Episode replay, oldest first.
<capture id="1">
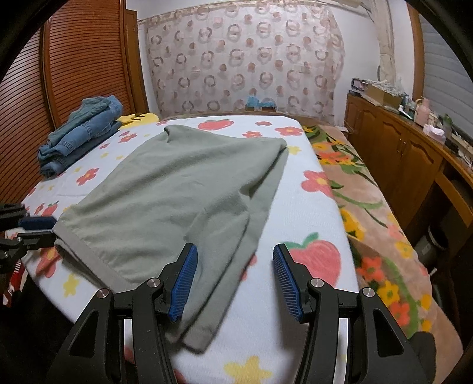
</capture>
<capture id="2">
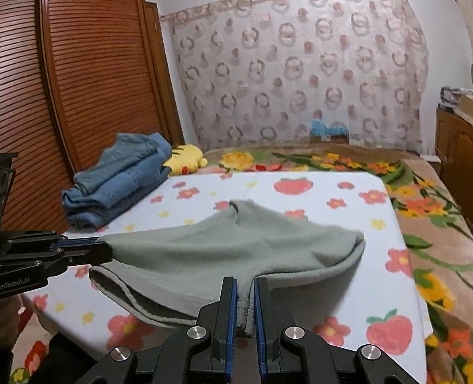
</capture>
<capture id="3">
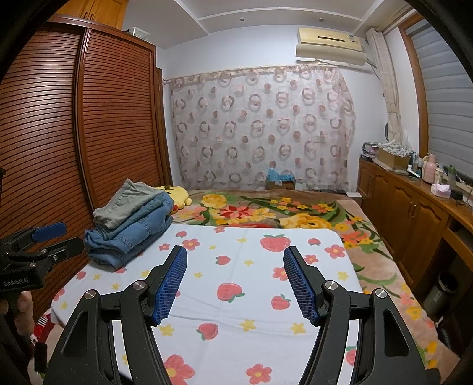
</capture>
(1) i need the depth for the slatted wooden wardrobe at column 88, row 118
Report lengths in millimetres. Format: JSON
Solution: {"answer_mm": 662}
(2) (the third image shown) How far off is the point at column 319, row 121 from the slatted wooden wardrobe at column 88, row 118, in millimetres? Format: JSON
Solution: {"answer_mm": 2110}
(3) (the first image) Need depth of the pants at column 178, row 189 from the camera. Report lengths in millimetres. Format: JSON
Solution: {"answer_mm": 179}
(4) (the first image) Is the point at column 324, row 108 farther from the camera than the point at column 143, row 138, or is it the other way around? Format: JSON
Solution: {"answer": "point at column 324, row 108"}
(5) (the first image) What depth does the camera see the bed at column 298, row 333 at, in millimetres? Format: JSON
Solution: {"answer_mm": 86}
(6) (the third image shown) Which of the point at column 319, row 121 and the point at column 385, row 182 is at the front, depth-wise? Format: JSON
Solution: {"answer": "point at column 385, row 182"}
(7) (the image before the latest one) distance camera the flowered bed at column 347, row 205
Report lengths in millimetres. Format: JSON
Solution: {"answer_mm": 365}
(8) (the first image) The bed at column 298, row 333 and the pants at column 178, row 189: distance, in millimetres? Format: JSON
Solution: {"answer_mm": 158}
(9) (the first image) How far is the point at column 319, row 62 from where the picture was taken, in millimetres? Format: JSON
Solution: {"answer_mm": 1416}
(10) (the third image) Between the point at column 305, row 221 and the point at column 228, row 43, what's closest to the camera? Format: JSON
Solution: {"answer": "point at column 305, row 221"}
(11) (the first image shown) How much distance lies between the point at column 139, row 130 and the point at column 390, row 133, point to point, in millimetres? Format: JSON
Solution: {"answer_mm": 1487}
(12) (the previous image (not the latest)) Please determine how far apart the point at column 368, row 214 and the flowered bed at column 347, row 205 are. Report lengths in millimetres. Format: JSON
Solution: {"answer_mm": 42}
